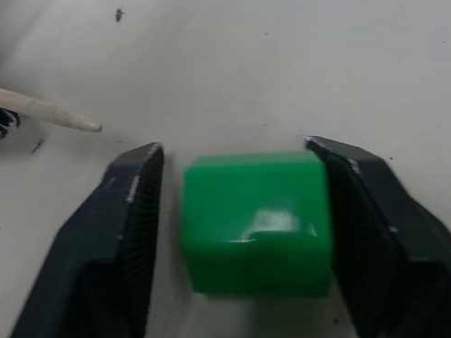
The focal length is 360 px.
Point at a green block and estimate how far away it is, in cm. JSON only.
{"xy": [256, 235], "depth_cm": 7.2}
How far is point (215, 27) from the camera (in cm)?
13.7
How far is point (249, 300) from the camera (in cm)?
8.3
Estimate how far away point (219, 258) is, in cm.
7.5
